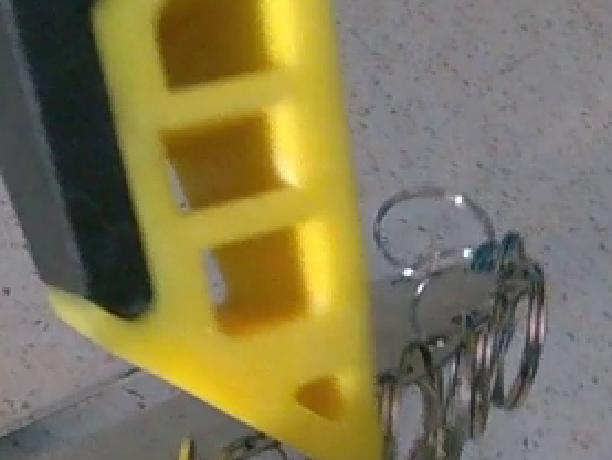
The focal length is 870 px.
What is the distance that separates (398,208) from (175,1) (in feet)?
0.874

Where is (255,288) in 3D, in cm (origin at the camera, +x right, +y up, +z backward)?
(-0.5, -0.6, -8.6)

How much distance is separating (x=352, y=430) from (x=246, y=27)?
0.041 metres

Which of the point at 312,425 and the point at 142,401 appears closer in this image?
the point at 312,425

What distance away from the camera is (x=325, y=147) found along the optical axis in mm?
76

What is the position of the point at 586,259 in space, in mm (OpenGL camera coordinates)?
(105, -12, -351)

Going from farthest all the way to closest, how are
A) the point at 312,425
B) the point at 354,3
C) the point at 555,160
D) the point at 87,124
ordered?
1. the point at 354,3
2. the point at 555,160
3. the point at 312,425
4. the point at 87,124

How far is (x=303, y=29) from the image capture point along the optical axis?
71mm

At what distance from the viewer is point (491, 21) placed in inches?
17.52

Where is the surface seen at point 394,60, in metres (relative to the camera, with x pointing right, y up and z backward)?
(0.038, 0.074, -0.395)

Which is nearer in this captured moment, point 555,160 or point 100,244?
point 100,244

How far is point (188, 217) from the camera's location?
0.072 meters

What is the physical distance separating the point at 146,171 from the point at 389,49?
343 millimetres

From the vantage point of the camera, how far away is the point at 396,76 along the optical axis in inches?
15.28

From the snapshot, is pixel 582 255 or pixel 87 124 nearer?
pixel 87 124

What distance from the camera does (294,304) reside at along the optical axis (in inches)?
3.26

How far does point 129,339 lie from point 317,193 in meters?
0.021

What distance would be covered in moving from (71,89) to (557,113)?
0.372 meters

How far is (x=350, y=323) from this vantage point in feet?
0.273

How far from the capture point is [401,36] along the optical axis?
40.9 centimetres

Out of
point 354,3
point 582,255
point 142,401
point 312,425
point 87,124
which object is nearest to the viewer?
point 87,124

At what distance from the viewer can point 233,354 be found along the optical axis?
0.078 m
